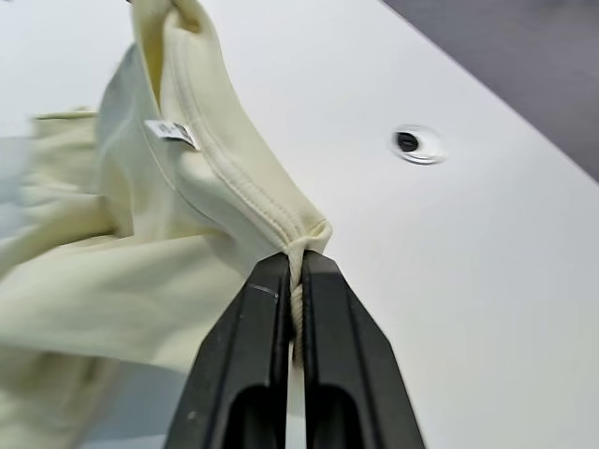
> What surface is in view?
A smooth white tabletop
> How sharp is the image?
It is somewhat soft, with blur toward the lower left and in the background.
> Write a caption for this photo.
A black gripper pinches a pale yellow cloth near a lone googly eye.
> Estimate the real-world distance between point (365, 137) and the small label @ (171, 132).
approximately 233 mm
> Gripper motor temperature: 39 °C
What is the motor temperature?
39 °C
